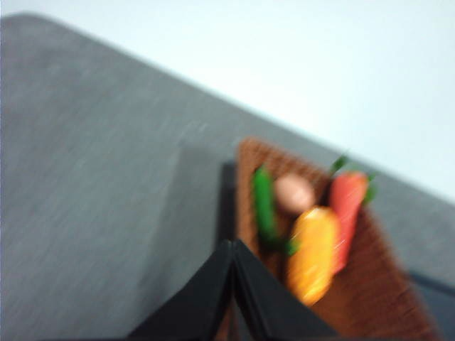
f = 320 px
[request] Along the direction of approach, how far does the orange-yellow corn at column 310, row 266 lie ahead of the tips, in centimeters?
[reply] 14.3 centimeters
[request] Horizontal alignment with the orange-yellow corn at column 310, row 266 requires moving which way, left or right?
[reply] right
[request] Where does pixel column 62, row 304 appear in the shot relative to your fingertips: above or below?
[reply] below
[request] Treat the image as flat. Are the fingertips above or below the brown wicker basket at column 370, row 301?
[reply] above
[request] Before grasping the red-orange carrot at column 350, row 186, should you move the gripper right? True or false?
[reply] true
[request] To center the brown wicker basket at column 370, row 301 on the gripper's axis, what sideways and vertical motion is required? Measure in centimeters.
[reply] right 14.2 centimeters, then down 17.4 centimeters
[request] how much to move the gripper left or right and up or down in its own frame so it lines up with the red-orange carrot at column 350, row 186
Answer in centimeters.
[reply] right 15.5 centimeters, then down 10.0 centimeters
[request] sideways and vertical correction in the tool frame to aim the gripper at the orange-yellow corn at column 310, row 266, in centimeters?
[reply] right 7.0 centimeters, then down 11.6 centimeters
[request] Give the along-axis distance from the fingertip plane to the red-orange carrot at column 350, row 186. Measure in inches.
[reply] 11.5 inches
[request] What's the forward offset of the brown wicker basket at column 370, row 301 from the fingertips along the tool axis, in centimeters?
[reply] 16.3 centimeters
